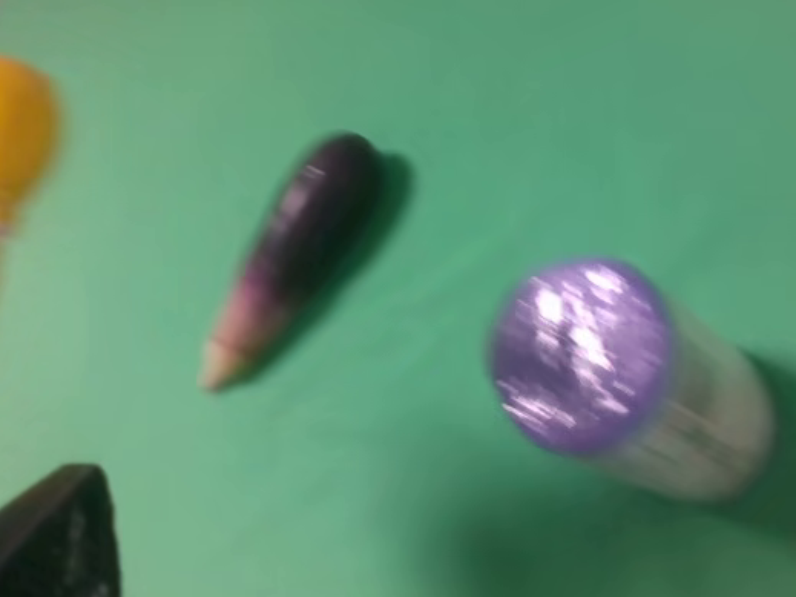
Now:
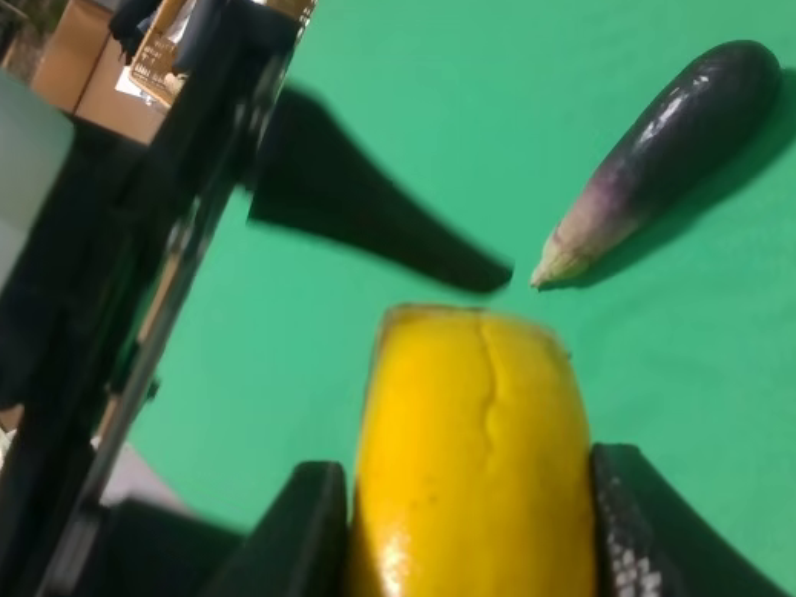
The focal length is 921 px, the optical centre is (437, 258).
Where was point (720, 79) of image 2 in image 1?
[327, 168]
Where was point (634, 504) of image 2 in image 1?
on the gripper
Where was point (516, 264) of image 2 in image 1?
[185, 374]
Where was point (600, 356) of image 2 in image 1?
[275, 443]
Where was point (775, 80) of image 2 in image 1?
[375, 164]
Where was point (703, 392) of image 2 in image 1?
[366, 451]
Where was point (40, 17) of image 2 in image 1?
out of view
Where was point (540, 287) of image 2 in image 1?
[211, 391]
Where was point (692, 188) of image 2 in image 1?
[329, 269]
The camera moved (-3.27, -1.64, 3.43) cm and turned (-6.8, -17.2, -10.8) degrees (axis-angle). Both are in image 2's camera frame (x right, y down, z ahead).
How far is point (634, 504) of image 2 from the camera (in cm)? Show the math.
Same point in image 1: it moves with the camera, so can't triangulate
Estimated depth ≈ 10.0 cm
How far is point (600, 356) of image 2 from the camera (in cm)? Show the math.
Same point in image 1: (275, 443)
Lens distortion: small
With the camera's turn undone = (275, 443) rotated by (6.8, 17.2, 10.8) degrees = (532, 323)
Shift in x = 532 − 600 = -68 px
Pixels from centre = 532 − 437 = 95 px
Depth = (focal length × move right − pixels from centre × move ahead) ÷ shift = (921 × (-3.27) − 95 × 3.43) ÷ (-68) = (-3011.67 − 325.85) ÷ (-68) = -3337.52 ÷ (-68) = 49.1 cm
